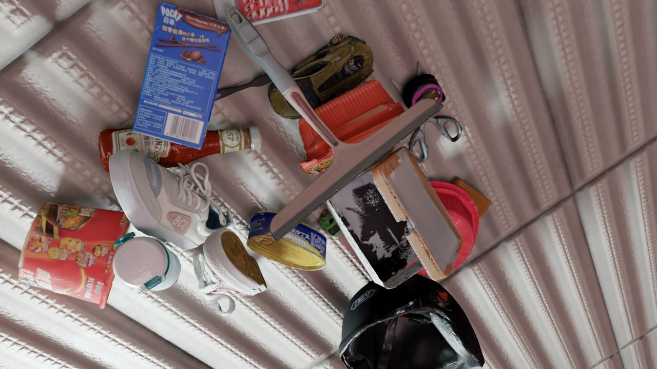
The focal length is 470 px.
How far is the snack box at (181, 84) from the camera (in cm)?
57.3
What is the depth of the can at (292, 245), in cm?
76.7
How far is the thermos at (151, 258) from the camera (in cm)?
63.1
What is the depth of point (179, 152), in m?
0.60
